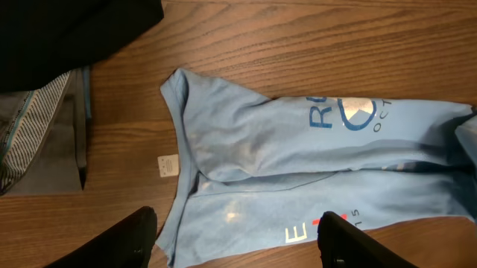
Query: Which way is the grey striped garment at (37, 134) from the fingertips, left or right, and how far? Roughly is fine.
Result: Left 174 mm
Query: Suppose you drive the end effector forward by 100 mm. Would you still come up short of the shirt at (299, 164)? Yes or no?
Result: Yes
Query: Is the target, the shirt at (299, 164), left or right of where the fingers are?
Result: Right
Query: Looking at this frame, should the TCP go left to align with the white tag at (168, 164)? Yes or no?
Result: Yes
Query: how much further does the gripper need to advance to be level with the grey striped garment at (37, 134)
Roughly is fine.
Result: Approximately 114 mm
Query: i need the depth for the white tag at (168, 164)
Roughly is fine.
Result: Approximately 289 mm
